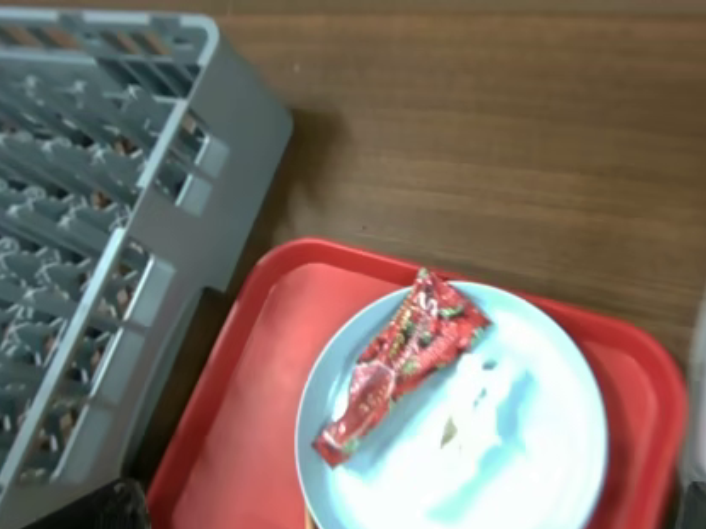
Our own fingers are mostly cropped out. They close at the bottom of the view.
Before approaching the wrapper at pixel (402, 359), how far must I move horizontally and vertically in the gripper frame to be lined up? 7 millimetres to the left; 105 millimetres down
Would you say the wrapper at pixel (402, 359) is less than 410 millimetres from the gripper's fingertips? Yes
